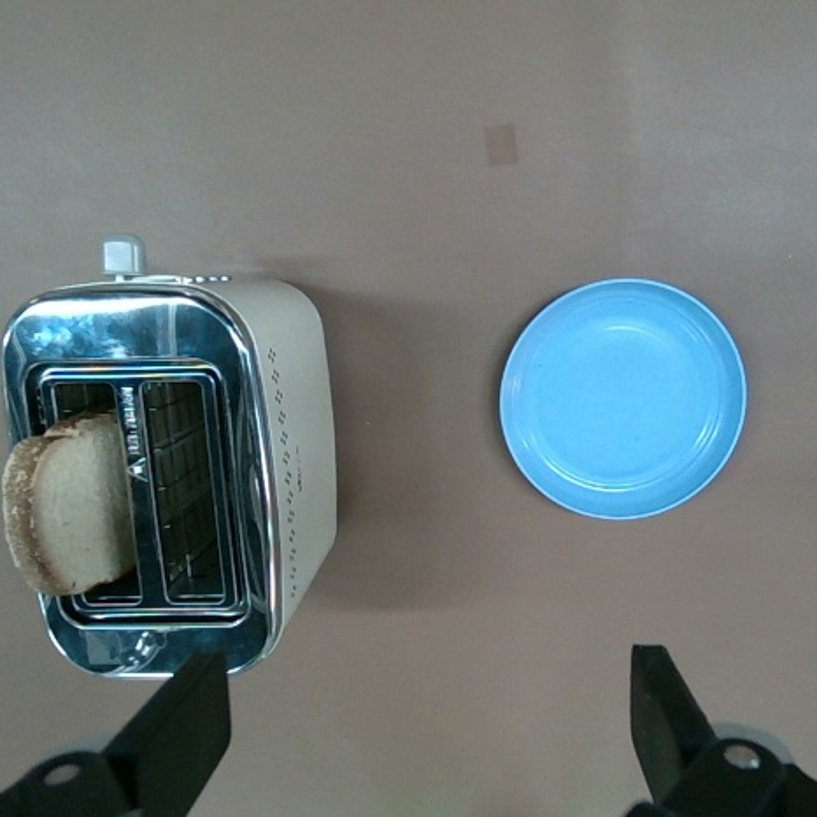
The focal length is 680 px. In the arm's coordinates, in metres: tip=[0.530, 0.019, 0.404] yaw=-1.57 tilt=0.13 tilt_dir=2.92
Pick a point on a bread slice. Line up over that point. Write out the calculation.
Bread slice: pixel (69, 523)
Going straight down, the gripper lands at: (479, 372)
Gap right in the picture ≈ -0.226 m
Gap up in the picture ≈ -0.047 m
Picture right, in the arm's axes = (cos(yaw), sin(yaw)) = (cos(-1.57), sin(-1.57)) = (0.001, -1.000)
Picture up, in the arm's axes = (-sin(yaw), cos(yaw)) = (1.000, 0.001)
Move = gap right × picture right + gap up × picture up = -0.226 × (0.001, -1.000) + (-0.047) × (1.000, 0.001) = (-0.047, 0.226) m
New position = tip + move = (0.530, 0.019) + (-0.047, 0.226) = (0.483, 0.245) m
Distance to move = √((-0.047)² + 0.226²) = 0.231 m
Lined up to begin with (within 0.02 m)? 0.231 ≥ 0.02, so no
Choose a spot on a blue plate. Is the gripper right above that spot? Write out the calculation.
Blue plate: pixel (625, 388)
Going straight down, the gripper lands at: (479, 372)
Gap right in the picture ≈ 0.120 m
Gap up in the picture ≈ -0.014 m
Picture right, in the arm's axes = (cos(yaw), sin(yaw)) = (cos(-1.57), sin(-1.57)) = (0.001, -1.000)
Picture up, in the arm's axes = (-sin(yaw), cos(yaw)) = (1.000, 0.001)
Move = gap right × picture right + gap up × picture up = 0.120 × (0.001, -1.000) + (-0.014) × (1.000, 0.001) = (-0.014, -0.120) m
New position = tip + move = (0.530, 0.019) + (-0.014, -0.120) = (0.516, -0.101) m
Distance to move = √((-0.014)² + (-0.120)²) = 0.121 m
Lined up (within 0.02 m)? 0.121 ≥ 0.02, so no
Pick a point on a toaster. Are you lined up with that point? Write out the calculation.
Toaster: pixel (209, 365)
Going straight down, the gripper lands at: (479, 372)
Gap right in the picture ≈ -0.148 m
Gap up in the picture ≈ 0.038 m
Picture right, in the arm's axes = (cos(yaw), sin(yaw)) = (cos(-1.57), sin(-1.57)) = (0.001, -1.000)
Picture up, in the arm's axes = (-sin(yaw), cos(yaw)) = (1.000, 0.001)
Move = gap right × picture right + gap up × picture up = -0.148 × (0.001, -1.000) + 0.038 × (1.000, 0.001) = (0.038, 0.148) m
New position = tip + move = (0.530, 0.019) + (0.038, 0.148) = (0.568, 0.167) m
Distance to move = √(0.038² + 0.148²) = 0.153 m
Lined up (within 0.02 m)? 0.153 ≥ 0.02, so no
